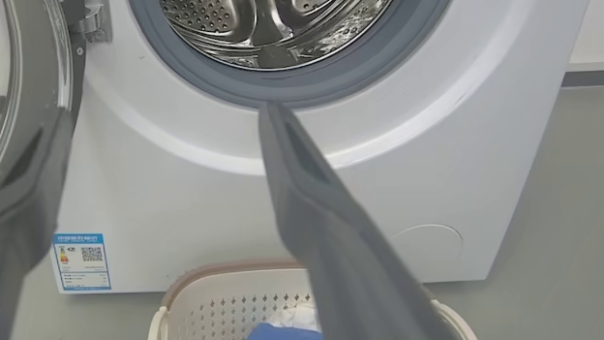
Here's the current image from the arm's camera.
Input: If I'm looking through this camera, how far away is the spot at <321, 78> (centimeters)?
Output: ~54.9 centimeters
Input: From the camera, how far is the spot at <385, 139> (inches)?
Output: ~23.5 inches
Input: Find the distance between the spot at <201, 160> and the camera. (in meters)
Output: ~0.556 meters
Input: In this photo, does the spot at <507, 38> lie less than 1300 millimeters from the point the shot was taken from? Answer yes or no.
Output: yes
